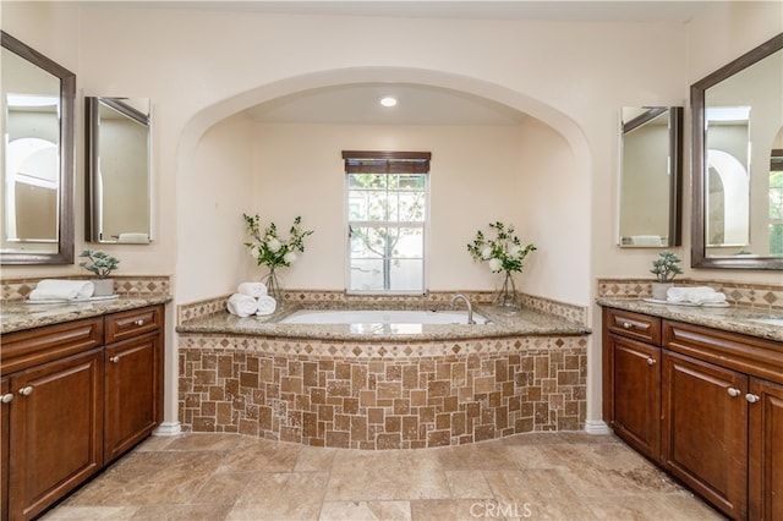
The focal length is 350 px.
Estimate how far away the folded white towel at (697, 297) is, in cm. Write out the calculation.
Edges: (667, 296), (725, 296)
Real span ≈ 33.7 cm
Apparent span = 725 − 667 = 58 px
Distance from the camera = focal length × real span / apparent span = 350 × 33.7 / 58 = 203.4 cm
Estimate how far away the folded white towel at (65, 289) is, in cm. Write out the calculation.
Edges: (30, 291), (94, 291)
Real span ≈ 33.9 cm
Apparent span = 94 − 30 = 64 px
Distance from the camera = focal length × real span / apparent span = 350 × 33.9 / 64 = 185.4 cm
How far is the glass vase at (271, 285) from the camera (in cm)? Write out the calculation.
Edges: (268, 266), (280, 304)
Real span ≈ 37.9 cm
Apparent span = √((280 − 268)² + (304 − 266)²) = 40 px
Distance from the camera = focal length × real span / apparent span = 350 × 37.9 / 40 = 331.6 cm
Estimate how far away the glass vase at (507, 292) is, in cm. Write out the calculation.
Edges: (505, 272), (516, 312)
Real span ≈ 38.8 cm
Apparent span = √((516 − 505)² + (312 − 272)²) = 41 px
Distance from the camera = focal length × real span / apparent span = 350 × 38.8 / 41 = 331.2 cm
